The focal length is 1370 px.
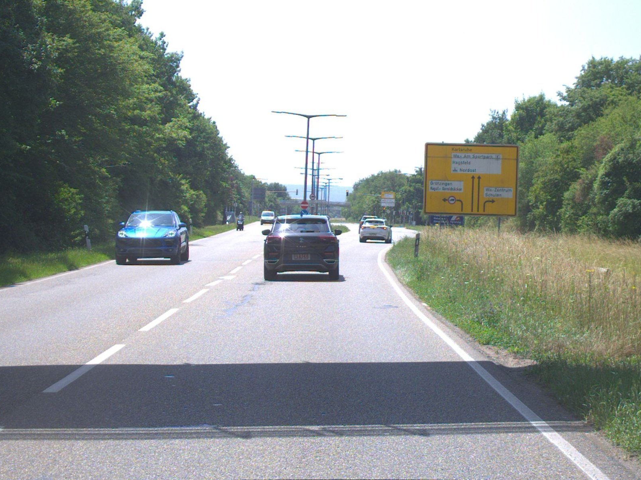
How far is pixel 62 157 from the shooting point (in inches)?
1971

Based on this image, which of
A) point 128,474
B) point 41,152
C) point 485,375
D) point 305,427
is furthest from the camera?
point 41,152

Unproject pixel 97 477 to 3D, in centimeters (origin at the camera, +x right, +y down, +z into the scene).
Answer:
(-129, 137, 796)

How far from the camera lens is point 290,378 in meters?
12.7

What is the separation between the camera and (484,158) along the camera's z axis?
2345 inches

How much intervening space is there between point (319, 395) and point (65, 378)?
8.43ft

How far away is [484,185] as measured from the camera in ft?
195

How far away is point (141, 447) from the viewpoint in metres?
8.94

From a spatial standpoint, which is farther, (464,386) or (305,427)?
(464,386)

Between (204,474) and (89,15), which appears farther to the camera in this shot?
(89,15)

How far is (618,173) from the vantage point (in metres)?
77.0

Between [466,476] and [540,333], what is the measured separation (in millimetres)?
9563

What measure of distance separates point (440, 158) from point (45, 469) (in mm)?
52324

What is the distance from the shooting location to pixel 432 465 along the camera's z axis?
834 cm

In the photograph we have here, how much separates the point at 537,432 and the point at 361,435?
1227mm

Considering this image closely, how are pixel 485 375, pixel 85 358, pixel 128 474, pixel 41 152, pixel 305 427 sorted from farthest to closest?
1. pixel 41 152
2. pixel 85 358
3. pixel 485 375
4. pixel 305 427
5. pixel 128 474

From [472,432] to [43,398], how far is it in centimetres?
364

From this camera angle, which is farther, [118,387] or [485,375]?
[485,375]

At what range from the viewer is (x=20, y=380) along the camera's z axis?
1228 centimetres

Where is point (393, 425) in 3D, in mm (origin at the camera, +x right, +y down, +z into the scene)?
(527, 1335, 9958)

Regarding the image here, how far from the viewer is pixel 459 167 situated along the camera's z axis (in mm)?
59654

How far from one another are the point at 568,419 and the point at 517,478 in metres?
2.27

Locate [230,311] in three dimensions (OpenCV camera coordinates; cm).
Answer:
(-139, 111, 2134)
